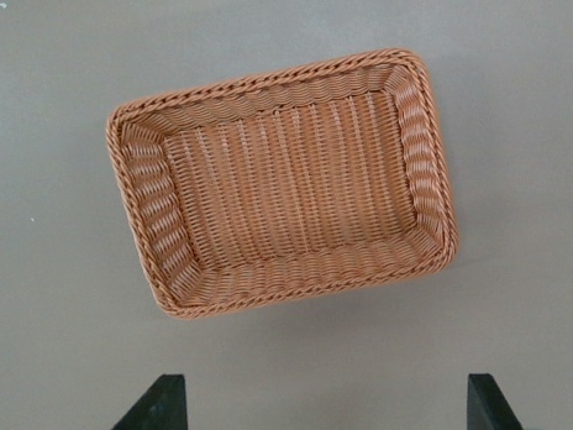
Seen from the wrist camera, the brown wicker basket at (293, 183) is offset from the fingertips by 66 mm to the left.
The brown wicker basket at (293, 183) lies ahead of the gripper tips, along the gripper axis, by 403 mm.
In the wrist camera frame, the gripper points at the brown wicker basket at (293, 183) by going up.
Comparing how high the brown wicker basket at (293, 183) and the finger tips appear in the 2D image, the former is higher.
